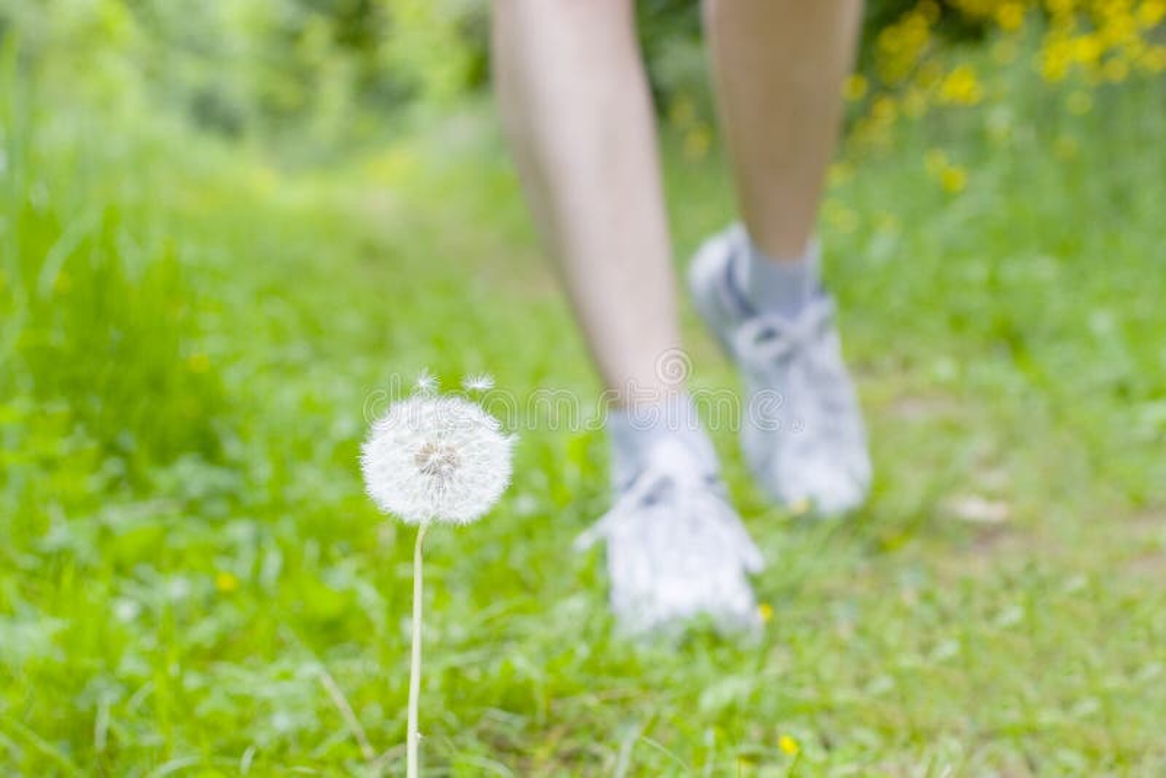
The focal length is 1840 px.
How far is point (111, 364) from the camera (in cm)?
109.0
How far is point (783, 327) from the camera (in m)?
1.11
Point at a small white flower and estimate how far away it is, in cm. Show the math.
Pixel: (436, 461)
Endpoints: (360, 462), (509, 459)
Size in pixels = √((509 − 360)² + (462 − 459)²) = 149 px
Actual size ≈ 5.4 cm
Depth = focal length × actual size ÷ size in pixels = 1840 × 5.4 ÷ 149 = 66.7 cm
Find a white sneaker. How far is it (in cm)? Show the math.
Pixel: (787, 386)
Endpoints: (717, 235), (843, 512)
Size in pixels = √((843 − 717)² + (512 − 235)²) = 304 px
Actual size ≈ 18.4 cm
Depth = focal length × actual size ÷ size in pixels = 1840 × 18.4 ÷ 304 = 111.4 cm
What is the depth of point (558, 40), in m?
0.94
